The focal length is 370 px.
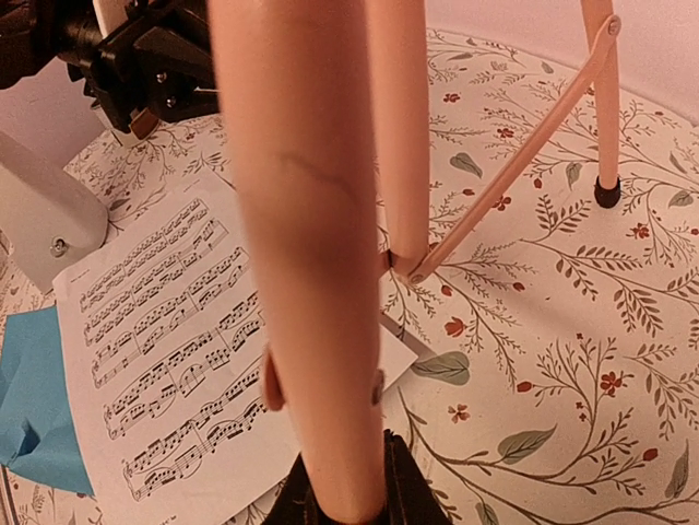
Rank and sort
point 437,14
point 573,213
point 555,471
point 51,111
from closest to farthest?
point 555,471, point 573,213, point 437,14, point 51,111

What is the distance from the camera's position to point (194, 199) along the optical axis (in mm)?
328

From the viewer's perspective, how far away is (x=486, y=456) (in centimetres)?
16.0

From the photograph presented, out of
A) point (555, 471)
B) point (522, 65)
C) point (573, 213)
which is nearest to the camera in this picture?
point (555, 471)

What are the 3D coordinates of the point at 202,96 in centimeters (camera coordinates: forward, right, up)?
(19.3, -8.8, 9.6)

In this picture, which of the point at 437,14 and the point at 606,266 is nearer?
the point at 606,266

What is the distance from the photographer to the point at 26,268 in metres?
0.285

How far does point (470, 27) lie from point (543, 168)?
11.90 inches

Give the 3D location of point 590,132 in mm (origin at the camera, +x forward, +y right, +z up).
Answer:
(264, 207, 110)

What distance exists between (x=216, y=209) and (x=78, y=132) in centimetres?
50.7

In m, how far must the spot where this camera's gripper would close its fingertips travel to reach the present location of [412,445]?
0.095

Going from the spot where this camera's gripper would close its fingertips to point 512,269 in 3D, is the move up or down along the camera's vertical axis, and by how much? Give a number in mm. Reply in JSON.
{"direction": "up", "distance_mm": 47}

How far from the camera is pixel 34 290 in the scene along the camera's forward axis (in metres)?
0.330

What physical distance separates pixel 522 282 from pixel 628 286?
72 mm

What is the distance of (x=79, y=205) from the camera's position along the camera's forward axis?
312 millimetres

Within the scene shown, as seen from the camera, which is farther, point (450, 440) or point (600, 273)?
point (600, 273)

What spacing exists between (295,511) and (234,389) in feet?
0.513

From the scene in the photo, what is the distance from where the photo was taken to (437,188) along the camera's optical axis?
0.266m

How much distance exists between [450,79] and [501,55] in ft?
0.281

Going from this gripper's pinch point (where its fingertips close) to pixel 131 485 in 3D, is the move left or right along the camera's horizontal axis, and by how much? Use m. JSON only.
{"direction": "left", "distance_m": 0.131}

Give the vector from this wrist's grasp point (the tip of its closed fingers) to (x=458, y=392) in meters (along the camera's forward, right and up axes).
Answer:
(0.089, 0.055, -0.017)

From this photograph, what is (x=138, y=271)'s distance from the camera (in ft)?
0.937

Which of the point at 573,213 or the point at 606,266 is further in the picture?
the point at 573,213

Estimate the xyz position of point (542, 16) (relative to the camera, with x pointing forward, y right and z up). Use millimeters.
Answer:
(337, 226, 288)

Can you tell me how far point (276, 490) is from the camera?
0.566ft

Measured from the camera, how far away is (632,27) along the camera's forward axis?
0.259m

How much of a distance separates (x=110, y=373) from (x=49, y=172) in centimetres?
23.2
